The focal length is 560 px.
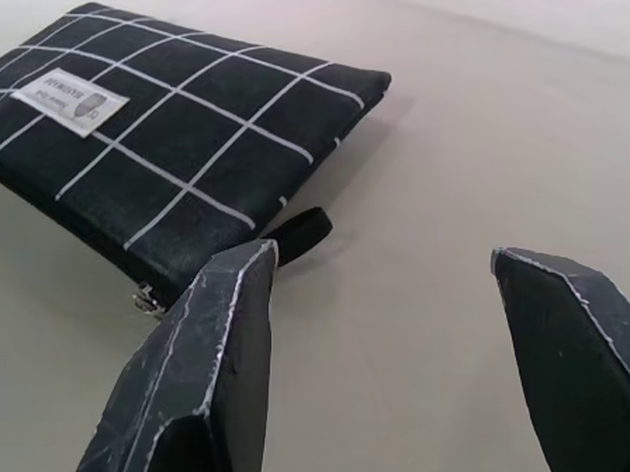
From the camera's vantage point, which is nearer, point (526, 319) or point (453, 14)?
point (526, 319)

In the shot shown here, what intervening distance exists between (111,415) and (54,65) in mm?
252

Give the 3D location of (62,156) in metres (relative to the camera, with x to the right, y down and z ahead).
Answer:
(-0.100, -0.032, 0.222)

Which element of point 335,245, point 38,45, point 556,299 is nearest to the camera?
point 556,299

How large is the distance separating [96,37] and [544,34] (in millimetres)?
220

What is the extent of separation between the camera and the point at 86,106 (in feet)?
0.79

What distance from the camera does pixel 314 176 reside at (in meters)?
0.22

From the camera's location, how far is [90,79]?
25.2 cm

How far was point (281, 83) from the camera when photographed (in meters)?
0.22

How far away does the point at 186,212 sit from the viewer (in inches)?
7.58

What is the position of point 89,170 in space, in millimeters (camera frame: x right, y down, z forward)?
(-86, -25, 215)

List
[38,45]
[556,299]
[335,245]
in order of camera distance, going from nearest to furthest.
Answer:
1. [556,299]
2. [335,245]
3. [38,45]

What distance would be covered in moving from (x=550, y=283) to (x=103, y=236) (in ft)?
0.52

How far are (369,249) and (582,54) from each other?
0.455 ft

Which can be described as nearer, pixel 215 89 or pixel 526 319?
pixel 526 319

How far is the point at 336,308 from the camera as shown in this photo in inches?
7.09

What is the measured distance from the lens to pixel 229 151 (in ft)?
0.68

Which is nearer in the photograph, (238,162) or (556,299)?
(556,299)

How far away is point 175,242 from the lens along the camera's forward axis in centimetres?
18.6

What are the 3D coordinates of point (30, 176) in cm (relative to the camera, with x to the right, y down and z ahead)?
(-11.1, -2.4, 22.0)

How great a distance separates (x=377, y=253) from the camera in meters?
0.19

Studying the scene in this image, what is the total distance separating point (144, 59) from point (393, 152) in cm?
12.4

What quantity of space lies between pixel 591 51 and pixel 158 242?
200mm
